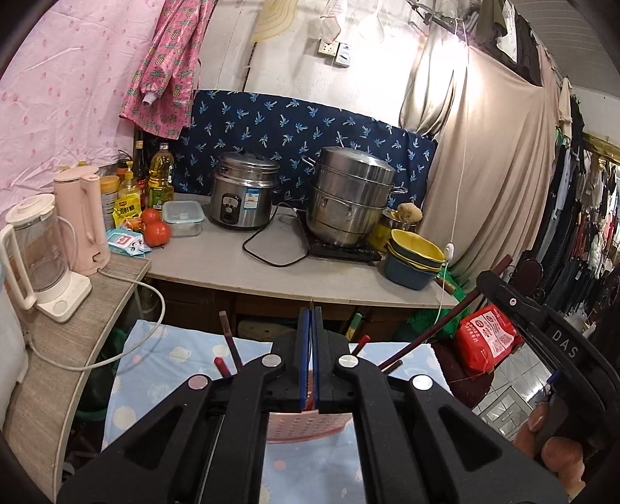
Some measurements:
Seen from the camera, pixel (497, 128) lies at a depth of 31.4 in.
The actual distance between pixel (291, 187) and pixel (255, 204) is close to 13.6 in.
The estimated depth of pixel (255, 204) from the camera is 32.2 in.
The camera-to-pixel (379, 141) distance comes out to 39.9 in.
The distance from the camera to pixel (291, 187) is 43.9 in.
